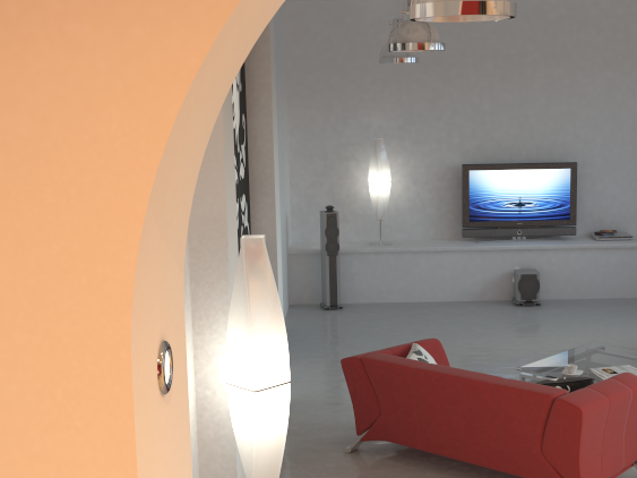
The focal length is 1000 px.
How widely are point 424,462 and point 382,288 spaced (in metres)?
5.13

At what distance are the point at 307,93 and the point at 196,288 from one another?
7.16 m

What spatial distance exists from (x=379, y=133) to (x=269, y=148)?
440 centimetres

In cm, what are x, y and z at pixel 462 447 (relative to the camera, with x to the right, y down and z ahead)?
(90, 130, 620)

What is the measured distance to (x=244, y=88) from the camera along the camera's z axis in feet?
25.3

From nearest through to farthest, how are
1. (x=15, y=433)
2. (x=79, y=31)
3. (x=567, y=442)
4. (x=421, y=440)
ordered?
(x=79, y=31) < (x=15, y=433) < (x=567, y=442) < (x=421, y=440)

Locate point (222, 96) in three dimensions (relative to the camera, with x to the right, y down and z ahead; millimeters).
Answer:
(-193, -286, 2037)

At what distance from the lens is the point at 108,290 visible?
166cm

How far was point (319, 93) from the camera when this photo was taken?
12.0 meters

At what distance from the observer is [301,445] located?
7066 millimetres

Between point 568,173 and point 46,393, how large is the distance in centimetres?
1069

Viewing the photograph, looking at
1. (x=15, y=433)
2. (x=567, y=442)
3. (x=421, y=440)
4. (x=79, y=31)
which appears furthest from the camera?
(x=421, y=440)

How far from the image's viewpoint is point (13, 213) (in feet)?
5.40

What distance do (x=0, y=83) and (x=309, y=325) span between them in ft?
30.0

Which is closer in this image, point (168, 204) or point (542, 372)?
point (168, 204)

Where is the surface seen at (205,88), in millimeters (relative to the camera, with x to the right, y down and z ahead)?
(-197, -262, 1769)

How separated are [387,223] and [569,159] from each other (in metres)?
2.33

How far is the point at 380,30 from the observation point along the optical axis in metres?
11.9

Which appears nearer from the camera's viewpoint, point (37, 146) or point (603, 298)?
point (37, 146)

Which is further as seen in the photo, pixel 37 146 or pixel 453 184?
pixel 453 184

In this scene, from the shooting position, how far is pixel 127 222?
1639mm

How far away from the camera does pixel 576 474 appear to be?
5655 mm

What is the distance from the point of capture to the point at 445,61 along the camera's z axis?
39.0 ft
